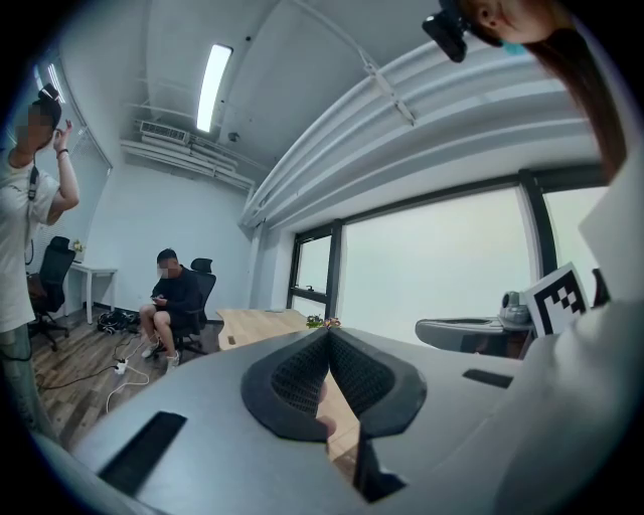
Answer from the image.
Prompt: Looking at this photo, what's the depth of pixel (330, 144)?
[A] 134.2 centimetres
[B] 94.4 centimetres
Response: B

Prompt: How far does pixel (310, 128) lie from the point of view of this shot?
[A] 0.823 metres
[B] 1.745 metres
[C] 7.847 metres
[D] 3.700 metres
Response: A

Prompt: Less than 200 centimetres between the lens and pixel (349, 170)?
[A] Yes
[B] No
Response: A

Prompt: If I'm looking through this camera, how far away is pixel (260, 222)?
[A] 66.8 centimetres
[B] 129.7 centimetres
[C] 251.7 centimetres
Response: C

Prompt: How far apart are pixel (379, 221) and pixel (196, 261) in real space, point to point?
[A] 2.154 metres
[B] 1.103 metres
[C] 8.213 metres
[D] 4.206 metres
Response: A

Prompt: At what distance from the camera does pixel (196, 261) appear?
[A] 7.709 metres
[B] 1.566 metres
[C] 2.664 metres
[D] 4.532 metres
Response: B

